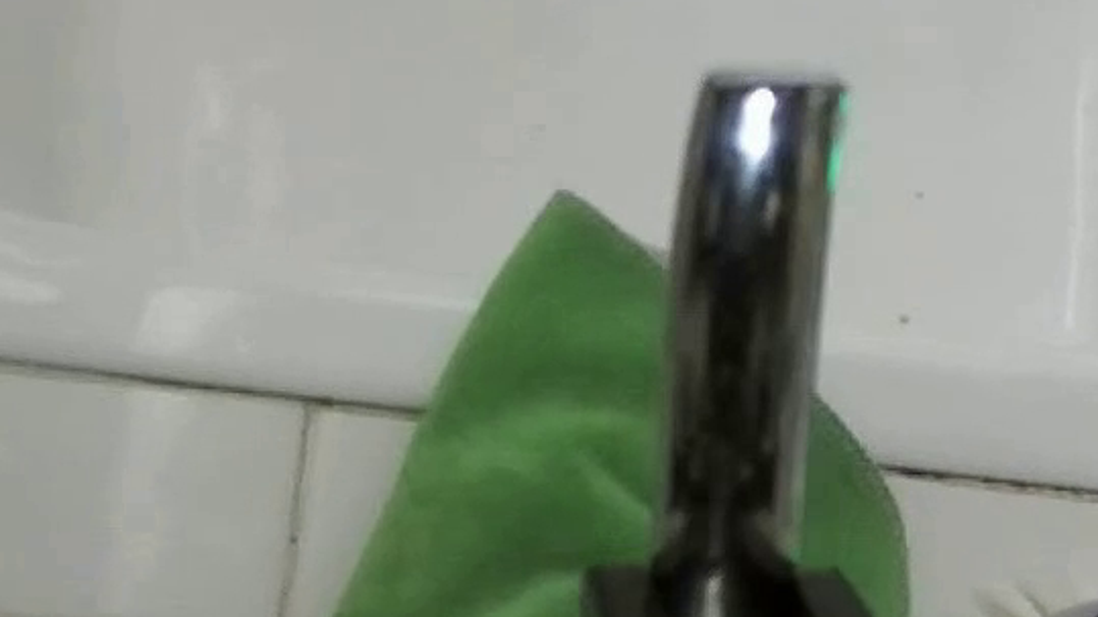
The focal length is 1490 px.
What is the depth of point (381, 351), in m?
0.323
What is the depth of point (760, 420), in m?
0.169
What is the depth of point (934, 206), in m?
0.531
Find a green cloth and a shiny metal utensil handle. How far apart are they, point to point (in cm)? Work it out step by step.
Green cloth: pixel (534, 461), depth ≈ 30.4 cm
Shiny metal utensil handle: pixel (769, 119), depth ≈ 15.9 cm
Difference across the image ≈ 3.7 cm
Depth difference = 30.4 − 15.9 = 14.5 cm
Total distance = √(difference across the image² + depth difference²) = √(3.7² + 14.5²) = 15.0 cm
